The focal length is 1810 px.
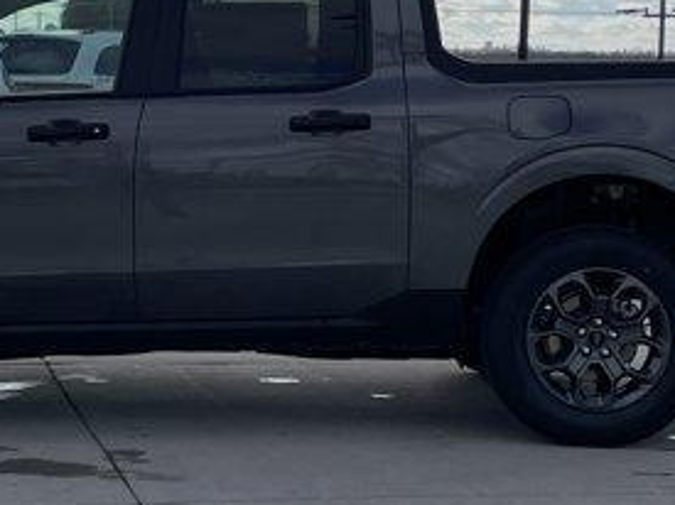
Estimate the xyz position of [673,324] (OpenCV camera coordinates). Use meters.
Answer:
(1.26, 0.27, 6.97)

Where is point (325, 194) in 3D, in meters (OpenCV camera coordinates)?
(-0.05, -0.22, 6.78)

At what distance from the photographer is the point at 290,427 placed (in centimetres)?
733

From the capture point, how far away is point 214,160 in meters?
6.71

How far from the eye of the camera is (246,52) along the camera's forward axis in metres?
6.87

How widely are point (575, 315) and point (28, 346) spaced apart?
2.08 metres

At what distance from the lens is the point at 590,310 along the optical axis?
277 inches

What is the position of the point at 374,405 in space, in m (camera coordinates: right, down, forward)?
(0.16, 0.66, 7.91)

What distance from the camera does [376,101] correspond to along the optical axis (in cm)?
682

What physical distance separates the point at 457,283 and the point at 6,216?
1720mm

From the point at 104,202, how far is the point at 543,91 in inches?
67.3

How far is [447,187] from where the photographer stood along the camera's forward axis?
685 centimetres

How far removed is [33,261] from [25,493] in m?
1.00

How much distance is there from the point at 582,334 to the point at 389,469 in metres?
0.99

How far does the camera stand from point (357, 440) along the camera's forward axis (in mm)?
7129

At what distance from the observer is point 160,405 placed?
25.3 ft

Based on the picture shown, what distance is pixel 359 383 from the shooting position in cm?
846

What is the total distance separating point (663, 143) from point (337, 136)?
48.5 inches
